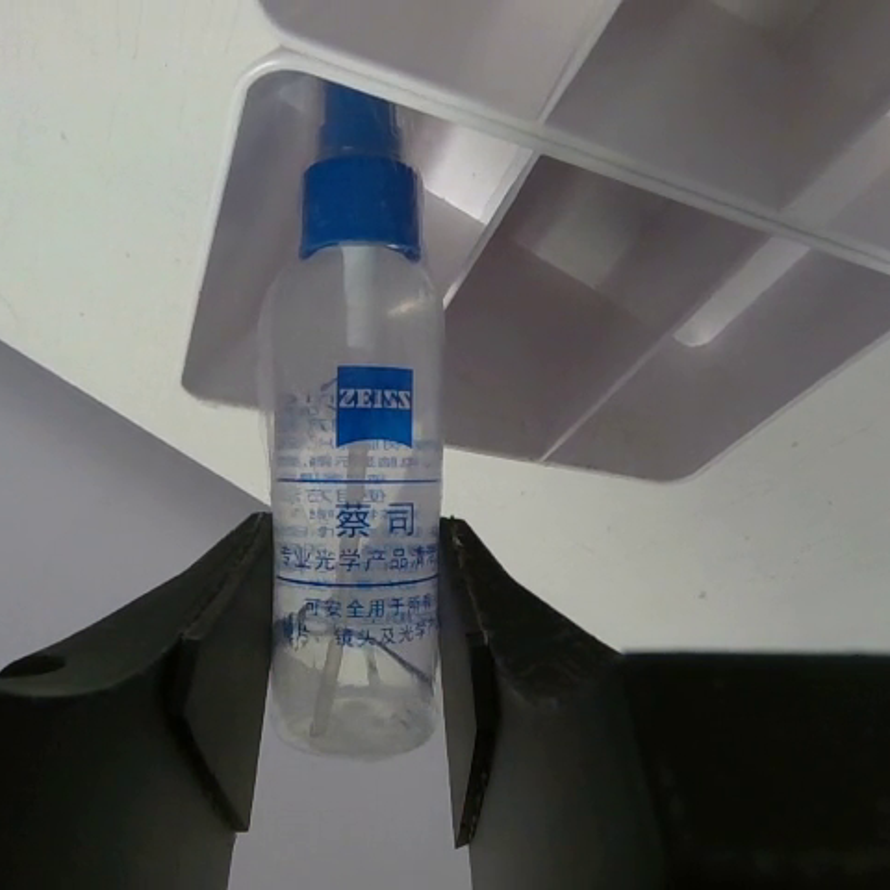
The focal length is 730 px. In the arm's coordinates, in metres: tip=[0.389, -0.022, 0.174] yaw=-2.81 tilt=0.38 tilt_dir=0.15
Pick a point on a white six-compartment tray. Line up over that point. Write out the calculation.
White six-compartment tray: at (677, 223)
Spot straight below the gripper: (358, 533)
Gap right in the picture ≈ 0.047 m
Gap up in the picture ≈ -0.005 m (as if seen from straight overhead; perspective puts the point's pixel above the landing spot)
Picture right, in the arm's axes = (cos(yaw), sin(yaw)) = (cos(-2.81), sin(-2.81)) = (-0.946, -0.326)
Picture up, in the arm's axes = (-sin(yaw), cos(yaw)) = (0.326, -0.946)
Move = gap right × picture right + gap up × picture up = 0.047 × (-0.946, -0.326) + (-0.005) × (0.326, -0.946) = (-0.046, -0.011) m
New position = tip + move = (0.389, -0.022) + (-0.046, -0.011) = (0.343, -0.033) m
Length of the move = √((-0.046)² + (-0.011)²) = 0.047 m
Lined up already (within 0.02 m)? 0.047 ≥ 0.02, so no
